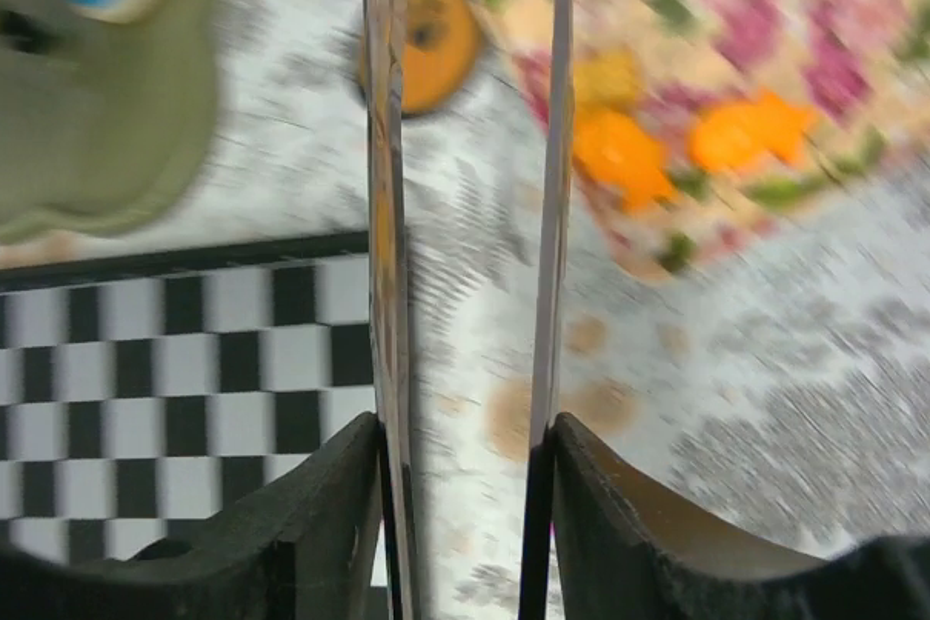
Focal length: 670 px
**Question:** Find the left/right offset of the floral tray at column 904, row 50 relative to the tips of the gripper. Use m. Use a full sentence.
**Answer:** Centering the tool tip on the floral tray at column 904, row 50 calls for a sideways translation of 0.212 metres right.

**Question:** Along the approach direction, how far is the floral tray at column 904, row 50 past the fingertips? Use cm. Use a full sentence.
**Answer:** The forward offset of the floral tray at column 904, row 50 from the gripper's fingertips along the tool axis is 23.4 centimetres.

